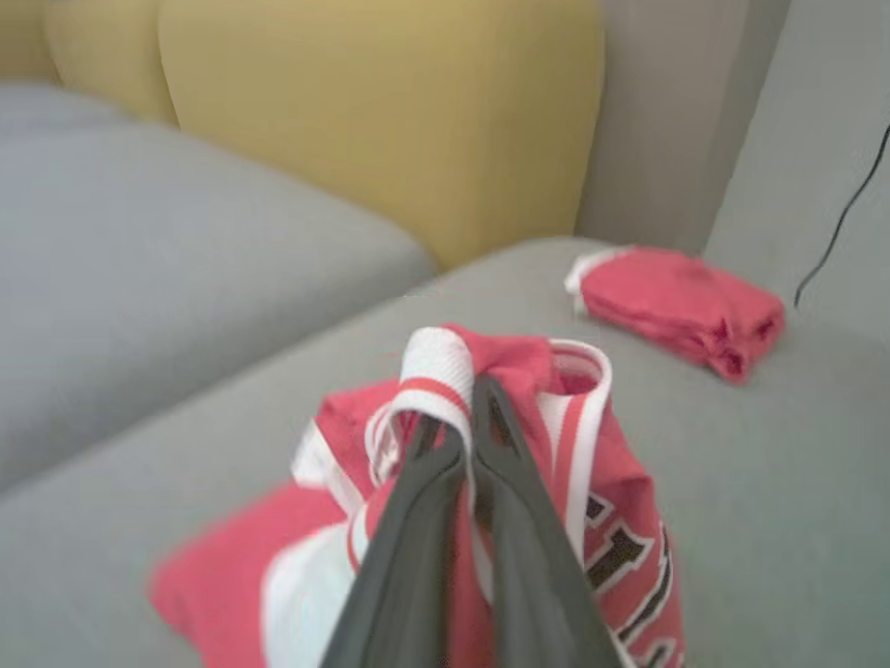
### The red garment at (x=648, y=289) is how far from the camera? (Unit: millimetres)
398 millimetres

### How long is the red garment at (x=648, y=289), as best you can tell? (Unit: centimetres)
18.2 centimetres

